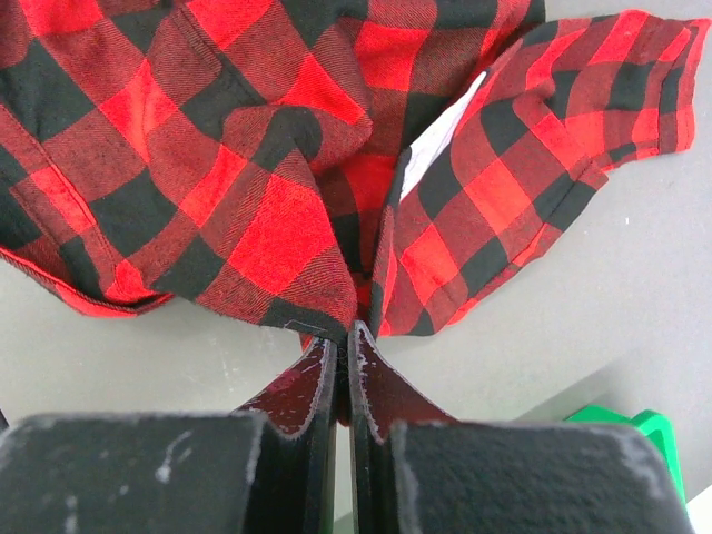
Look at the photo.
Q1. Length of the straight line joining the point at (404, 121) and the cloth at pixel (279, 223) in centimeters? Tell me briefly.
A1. Just about 13 centimetres.

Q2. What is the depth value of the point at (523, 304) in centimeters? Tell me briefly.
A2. Estimated at 36 centimetres.

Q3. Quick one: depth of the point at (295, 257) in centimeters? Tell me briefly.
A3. Estimated at 16 centimetres.

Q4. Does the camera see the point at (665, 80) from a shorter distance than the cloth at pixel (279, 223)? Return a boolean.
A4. false

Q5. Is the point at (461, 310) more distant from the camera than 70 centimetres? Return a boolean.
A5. false

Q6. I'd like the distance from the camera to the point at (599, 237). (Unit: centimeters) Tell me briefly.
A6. About 38 centimetres from the camera.

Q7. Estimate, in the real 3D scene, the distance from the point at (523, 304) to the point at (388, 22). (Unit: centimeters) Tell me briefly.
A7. roughly 24 centimetres

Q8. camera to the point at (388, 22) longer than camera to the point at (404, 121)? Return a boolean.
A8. false

